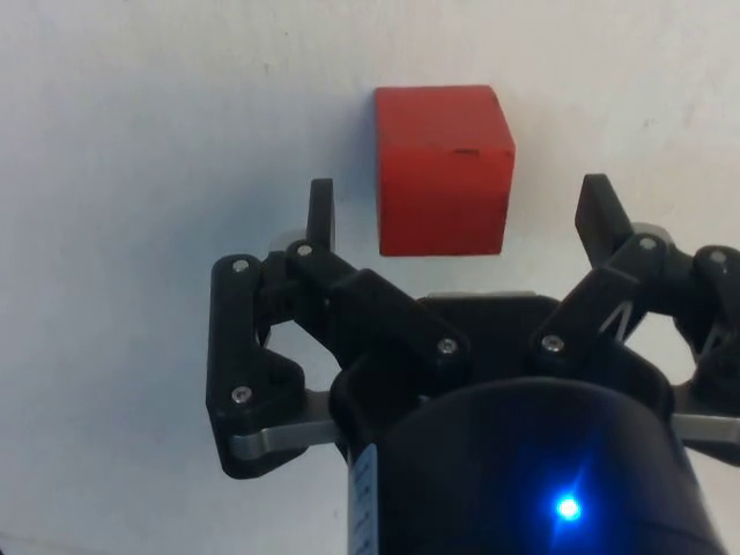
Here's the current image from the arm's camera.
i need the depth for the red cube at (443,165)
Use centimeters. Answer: 25.1 centimeters
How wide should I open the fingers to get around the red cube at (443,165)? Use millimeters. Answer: 49 millimeters
